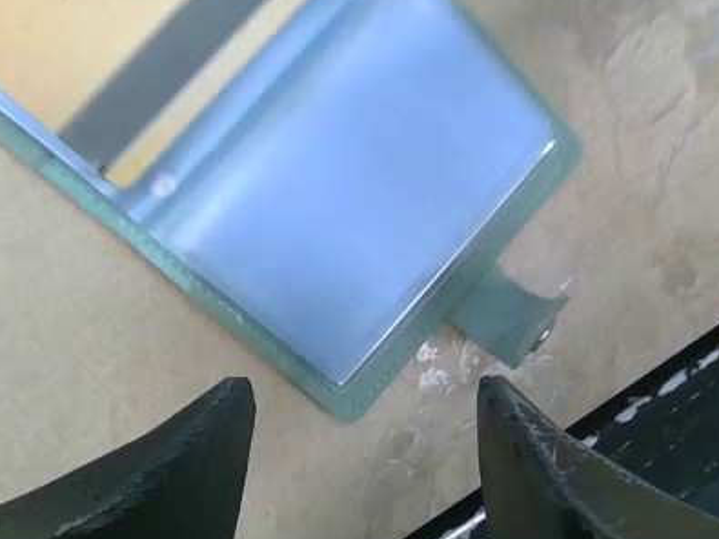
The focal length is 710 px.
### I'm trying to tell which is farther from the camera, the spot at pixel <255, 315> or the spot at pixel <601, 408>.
The spot at pixel <601, 408> is further.

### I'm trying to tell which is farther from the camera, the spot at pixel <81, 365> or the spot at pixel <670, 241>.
The spot at pixel <670, 241> is further.

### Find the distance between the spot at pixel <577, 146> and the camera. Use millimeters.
Maybe 211 mm.

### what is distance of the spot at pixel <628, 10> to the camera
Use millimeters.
It's 211 mm away.

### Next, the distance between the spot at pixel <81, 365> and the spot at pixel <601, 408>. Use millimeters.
Roughly 154 mm in a straight line.

